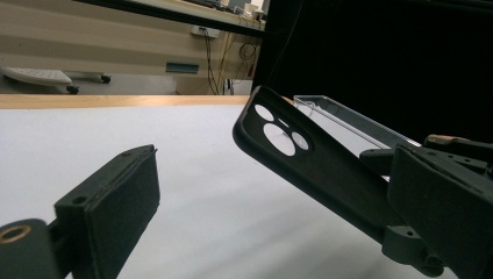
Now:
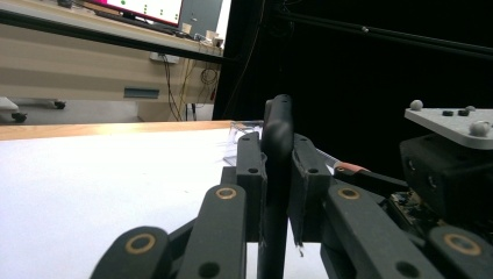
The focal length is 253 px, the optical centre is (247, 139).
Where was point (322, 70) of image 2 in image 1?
[371, 44]
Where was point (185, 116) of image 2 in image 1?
[222, 91]
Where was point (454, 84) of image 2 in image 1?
out of view
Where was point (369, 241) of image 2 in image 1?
on the gripper
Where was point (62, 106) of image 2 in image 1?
[107, 80]
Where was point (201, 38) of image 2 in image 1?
[241, 12]
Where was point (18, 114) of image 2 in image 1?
[71, 87]
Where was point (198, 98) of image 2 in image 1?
[236, 73]
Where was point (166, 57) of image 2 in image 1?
[207, 31]
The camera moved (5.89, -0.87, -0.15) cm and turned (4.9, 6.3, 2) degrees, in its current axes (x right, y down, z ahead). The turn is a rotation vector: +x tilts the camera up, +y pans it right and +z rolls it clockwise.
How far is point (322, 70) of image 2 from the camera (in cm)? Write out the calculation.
Match in image 1: (371, 44)
Lens distortion: small
With the camera's turn undone = (371, 44) rotated by (-4.9, -6.3, -2) degrees = (333, 68)
Disparity in x = 333 - 322 = 11 px
Pixels from centre = 333 - 247 = 86 px
Depth = (focal length * move right - pixels from centre * move ahead) / disparity = (253 * 5.89 - 86 * (-0.15)) / 11 = (1490.17 - (-12.9)) / 11 = 1503.07 / 11 = 136.6 cm
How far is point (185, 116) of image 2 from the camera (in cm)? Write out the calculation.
Match in image 1: (222, 91)
Lens distortion: small
With the camera's turn undone = (222, 91) rotated by (-4.9, -6.3, -2) degrees = (193, 114)
Disparity in x = 193 - 185 = 8 px, too small to triangulate
Estimated depth ≈ 183.3 cm
